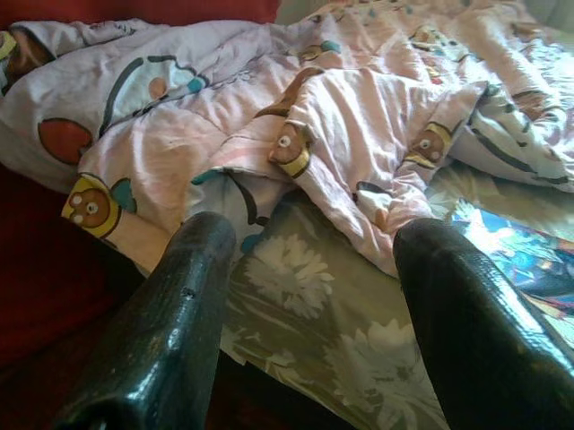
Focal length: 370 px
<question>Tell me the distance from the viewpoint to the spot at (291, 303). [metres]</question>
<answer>0.416 metres</answer>
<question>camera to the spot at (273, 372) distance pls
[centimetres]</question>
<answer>51.1 centimetres</answer>
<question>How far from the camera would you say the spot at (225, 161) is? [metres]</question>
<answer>0.355 metres</answer>
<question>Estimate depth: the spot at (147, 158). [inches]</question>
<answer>18.0 inches</answer>
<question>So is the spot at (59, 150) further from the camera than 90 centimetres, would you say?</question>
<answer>no</answer>
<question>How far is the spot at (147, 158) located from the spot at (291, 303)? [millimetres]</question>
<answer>256 millimetres</answer>
